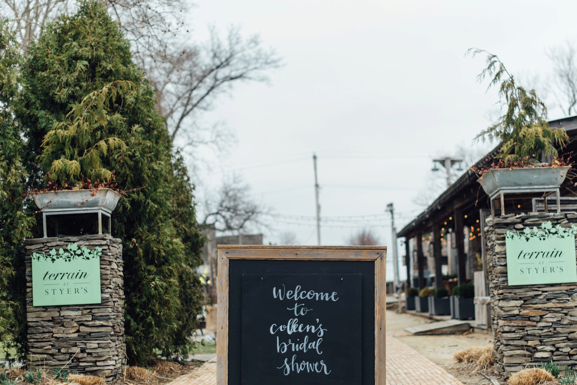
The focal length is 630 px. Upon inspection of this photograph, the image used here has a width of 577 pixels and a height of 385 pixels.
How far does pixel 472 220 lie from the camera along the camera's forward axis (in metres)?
22.0

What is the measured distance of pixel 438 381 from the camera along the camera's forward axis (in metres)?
7.94

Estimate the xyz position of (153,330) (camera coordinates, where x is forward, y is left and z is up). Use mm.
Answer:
(8506, 1807, -1855)

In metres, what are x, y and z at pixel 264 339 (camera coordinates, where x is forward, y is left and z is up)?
(5.71, 0.22, -1.33)

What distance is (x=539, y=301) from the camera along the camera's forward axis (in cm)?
714

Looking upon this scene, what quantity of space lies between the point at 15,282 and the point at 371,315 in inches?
180

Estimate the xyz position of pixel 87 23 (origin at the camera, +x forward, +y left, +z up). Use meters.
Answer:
(8.90, 2.78, 2.33)

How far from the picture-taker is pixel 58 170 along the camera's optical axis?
25.4ft

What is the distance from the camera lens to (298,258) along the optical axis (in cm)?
578

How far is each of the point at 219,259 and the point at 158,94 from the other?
13.5 metres

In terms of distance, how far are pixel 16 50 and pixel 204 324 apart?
31.8 ft

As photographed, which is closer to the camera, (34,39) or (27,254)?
(27,254)

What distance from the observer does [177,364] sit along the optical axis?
32.4 feet

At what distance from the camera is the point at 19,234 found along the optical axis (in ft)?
24.3

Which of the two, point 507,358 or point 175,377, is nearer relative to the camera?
point 507,358

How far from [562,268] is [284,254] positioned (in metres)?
3.48

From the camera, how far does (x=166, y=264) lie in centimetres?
890

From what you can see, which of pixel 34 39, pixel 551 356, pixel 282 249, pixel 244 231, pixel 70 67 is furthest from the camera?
pixel 244 231

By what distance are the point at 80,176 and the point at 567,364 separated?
625 cm

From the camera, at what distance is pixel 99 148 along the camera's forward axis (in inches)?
319

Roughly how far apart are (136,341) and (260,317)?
11.0 ft

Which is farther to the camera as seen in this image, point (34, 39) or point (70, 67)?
point (34, 39)

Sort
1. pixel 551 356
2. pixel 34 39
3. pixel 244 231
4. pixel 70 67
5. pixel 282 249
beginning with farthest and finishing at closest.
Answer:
pixel 244 231 → pixel 34 39 → pixel 70 67 → pixel 551 356 → pixel 282 249
